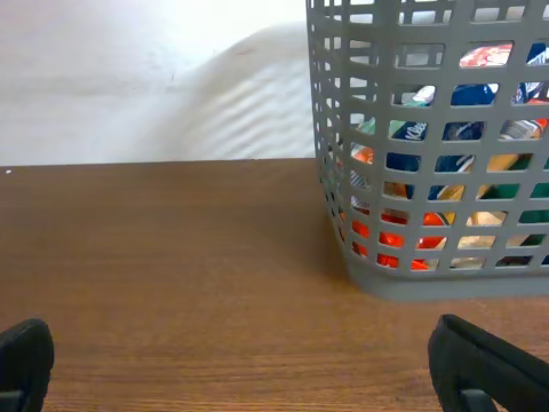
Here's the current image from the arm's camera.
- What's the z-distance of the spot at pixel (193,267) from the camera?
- The camera is separated from the spot at pixel (193,267) by 38.1 cm.
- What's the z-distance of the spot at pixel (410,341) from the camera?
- The camera is separated from the spot at pixel (410,341) by 29.8 cm.
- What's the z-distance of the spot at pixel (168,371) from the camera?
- The camera is separated from the spot at pixel (168,371) by 27.5 cm.
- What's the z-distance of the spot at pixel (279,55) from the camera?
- The camera is separated from the spot at pixel (279,55) by 54.5 cm.
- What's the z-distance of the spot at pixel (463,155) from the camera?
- The camera is separated from the spot at pixel (463,155) by 24.5 cm.
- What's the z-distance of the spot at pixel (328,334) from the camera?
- The camera is separated from the spot at pixel (328,334) by 30.5 cm.
